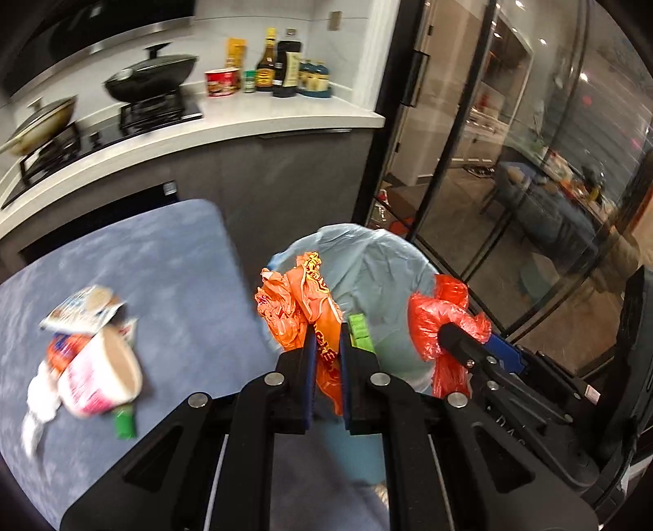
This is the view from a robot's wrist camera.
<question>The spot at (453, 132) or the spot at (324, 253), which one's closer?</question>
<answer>spot at (324, 253)</answer>
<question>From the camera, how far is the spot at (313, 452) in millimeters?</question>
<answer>178</answer>
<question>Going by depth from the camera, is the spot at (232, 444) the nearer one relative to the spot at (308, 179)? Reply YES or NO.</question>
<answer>YES</answer>
